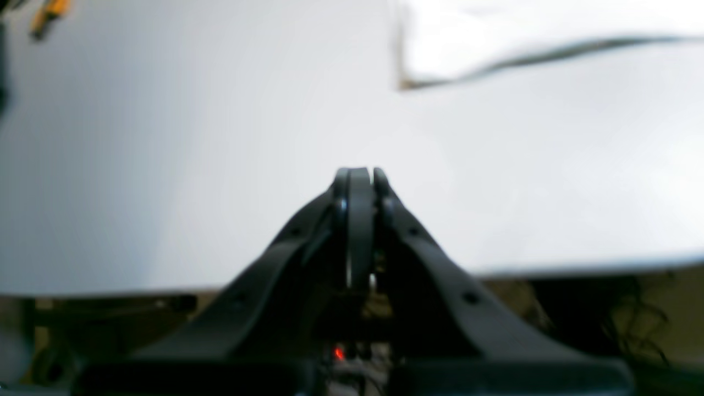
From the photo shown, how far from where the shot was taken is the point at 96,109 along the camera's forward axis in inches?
12.58

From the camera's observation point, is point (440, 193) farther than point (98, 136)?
No

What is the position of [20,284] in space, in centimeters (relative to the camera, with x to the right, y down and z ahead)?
(-32.7, 8.0, 28.1)

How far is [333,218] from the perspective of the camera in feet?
0.317

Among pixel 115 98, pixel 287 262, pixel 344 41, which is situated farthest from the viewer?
pixel 115 98

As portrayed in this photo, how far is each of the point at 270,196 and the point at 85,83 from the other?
318mm

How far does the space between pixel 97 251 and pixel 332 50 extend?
261mm

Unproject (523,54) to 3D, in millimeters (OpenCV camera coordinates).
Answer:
(97, -86, 174)

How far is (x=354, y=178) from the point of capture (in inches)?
4.35

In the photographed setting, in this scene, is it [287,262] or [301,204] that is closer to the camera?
[287,262]

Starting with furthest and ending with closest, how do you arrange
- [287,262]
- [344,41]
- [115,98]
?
[115,98] > [344,41] > [287,262]

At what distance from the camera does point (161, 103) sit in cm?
28.2

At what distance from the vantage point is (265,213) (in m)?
0.205

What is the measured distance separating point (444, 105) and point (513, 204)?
7.3cm

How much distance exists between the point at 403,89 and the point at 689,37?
0.486 feet

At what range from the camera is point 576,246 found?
0.140 meters

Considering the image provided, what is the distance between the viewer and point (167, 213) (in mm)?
239

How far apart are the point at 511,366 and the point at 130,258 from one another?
287 mm

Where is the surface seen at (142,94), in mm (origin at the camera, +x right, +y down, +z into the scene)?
(-216, -107, 297)

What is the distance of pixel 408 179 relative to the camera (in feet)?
0.586

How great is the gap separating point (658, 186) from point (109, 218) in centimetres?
38.2

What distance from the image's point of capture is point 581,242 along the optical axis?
0.457ft
